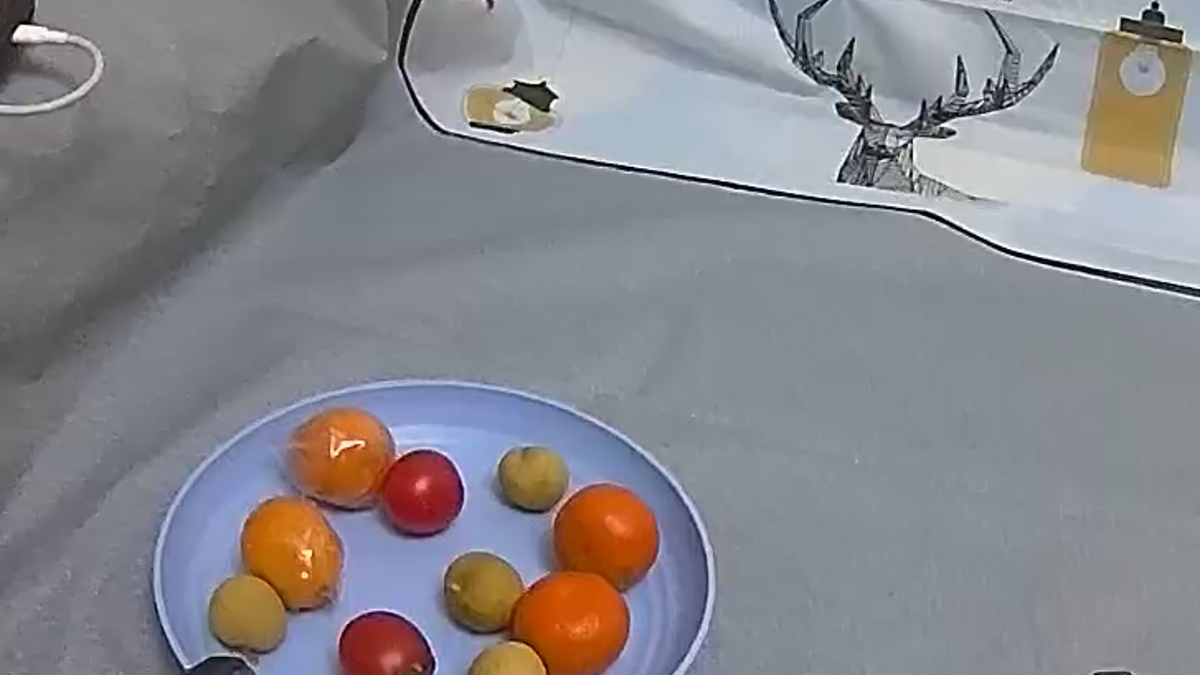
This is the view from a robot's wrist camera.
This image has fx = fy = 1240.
With respect to the picture, does the small red tomato seen at x=383, y=659 head down or up to reach the small orange seen at x=603, y=532? up
To get to the orange fruit seen at x=576, y=621 in this view, which way must the small red tomato seen at x=383, y=659 slide, left or right? right
If the small orange seen at x=603, y=532 stays put, which way does the small red tomato seen at x=383, y=659 go to reach it, right or left? right
Is the orange fruit seen at x=576, y=621 skinnier than 0.066 m? Yes or no? yes
